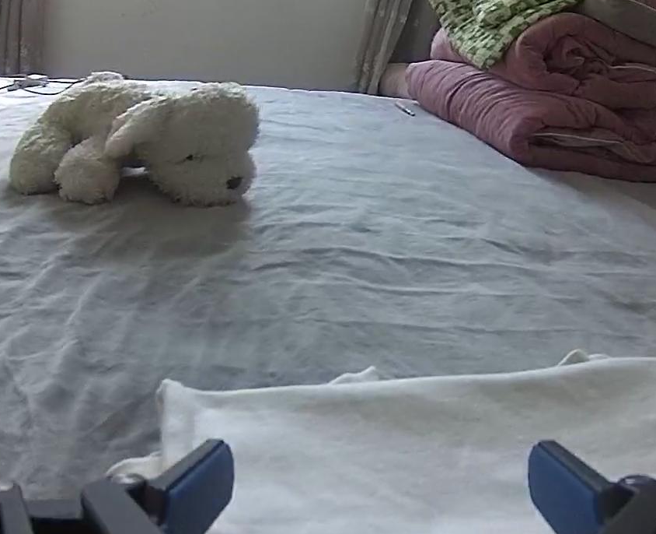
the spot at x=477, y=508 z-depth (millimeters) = 205
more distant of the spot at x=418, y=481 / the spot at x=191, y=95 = spot at x=191, y=95
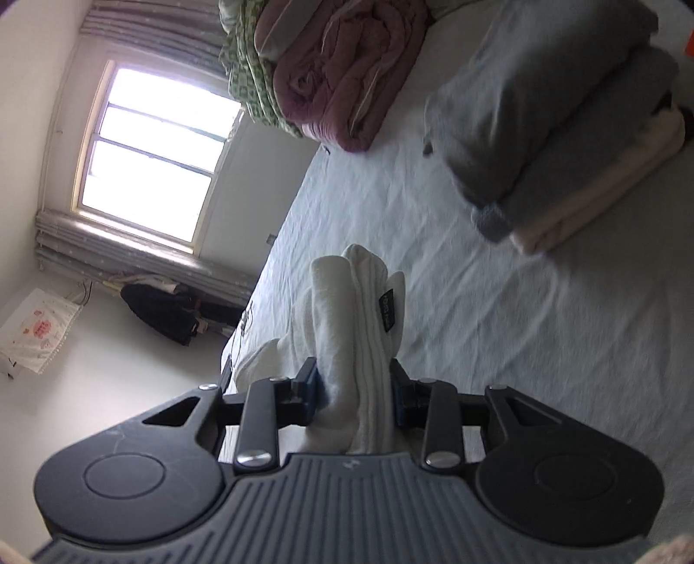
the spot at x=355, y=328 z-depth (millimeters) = 135
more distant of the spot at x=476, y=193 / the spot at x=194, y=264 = spot at x=194, y=264
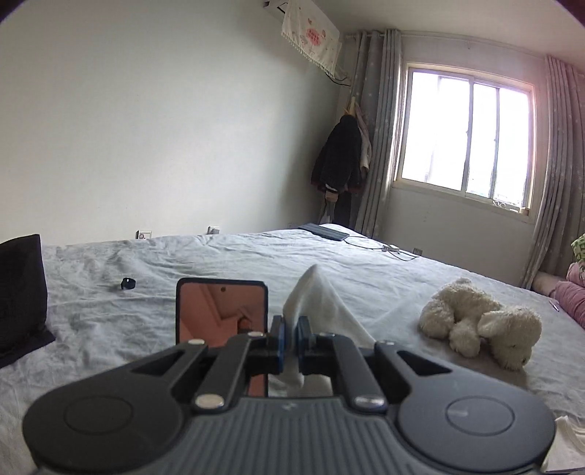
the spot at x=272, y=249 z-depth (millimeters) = 930
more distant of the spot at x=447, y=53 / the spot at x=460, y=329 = spot at x=447, y=53
